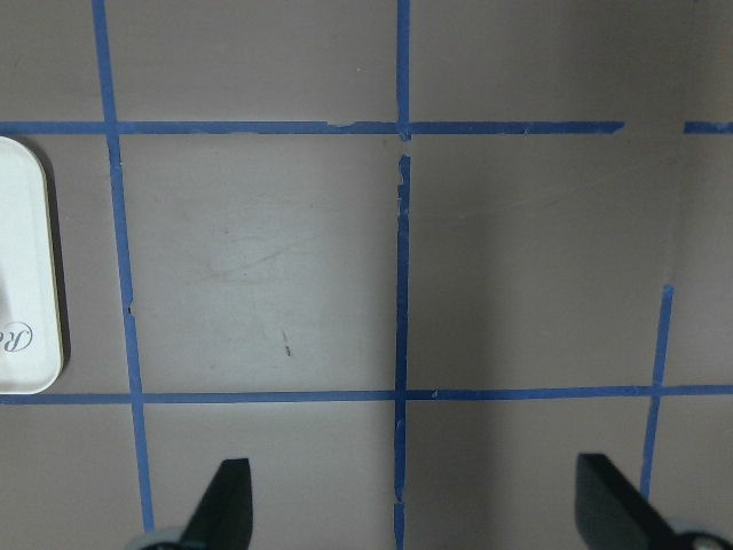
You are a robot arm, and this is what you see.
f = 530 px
* **closer to camera (point column 691, row 505 vs point column 399, row 182):** point column 399, row 182
* **farther object (point column 659, row 504 | point column 629, row 170):** point column 659, row 504
* **depth of point column 600, row 444:** 51.0 cm
* **d(point column 268, row 446, point column 280, row 352):** 9.4 cm
* **sensor-to-point column 280, row 352 distance:** 48.1 cm
